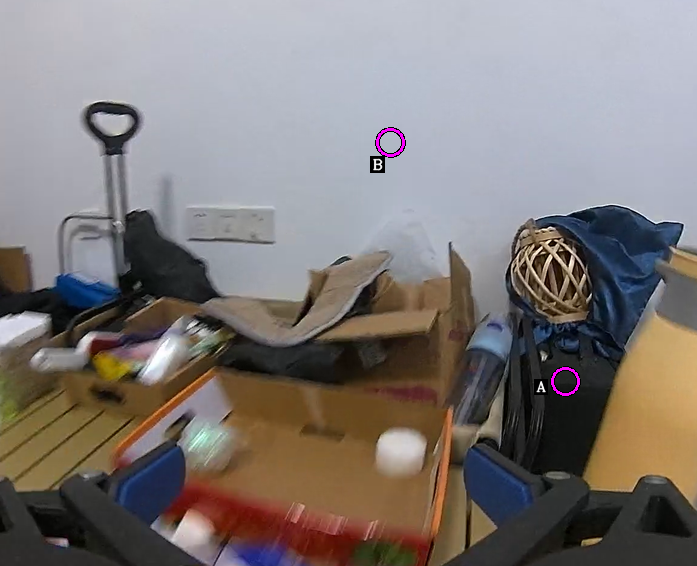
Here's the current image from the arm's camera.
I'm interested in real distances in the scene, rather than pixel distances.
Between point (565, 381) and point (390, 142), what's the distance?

0.641 metres.

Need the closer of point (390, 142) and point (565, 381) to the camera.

Point (565, 381).

